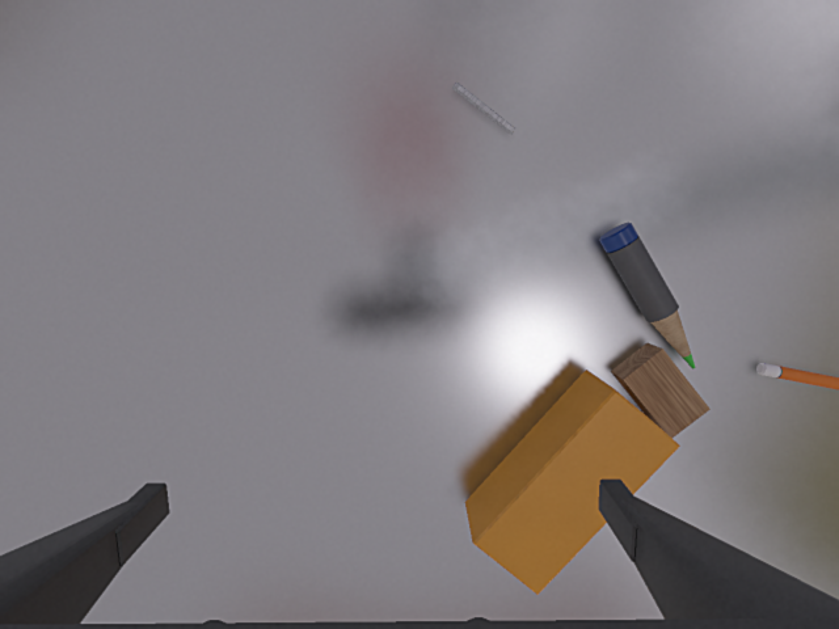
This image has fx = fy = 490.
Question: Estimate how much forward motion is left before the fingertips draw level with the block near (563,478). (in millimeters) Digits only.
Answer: 119

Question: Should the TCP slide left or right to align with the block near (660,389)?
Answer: right

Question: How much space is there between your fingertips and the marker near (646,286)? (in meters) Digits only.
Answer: 0.203

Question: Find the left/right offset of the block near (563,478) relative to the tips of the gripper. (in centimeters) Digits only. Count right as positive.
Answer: 8.3

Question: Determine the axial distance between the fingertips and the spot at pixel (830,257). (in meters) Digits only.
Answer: 0.169

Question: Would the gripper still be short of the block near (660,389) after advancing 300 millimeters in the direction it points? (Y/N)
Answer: N

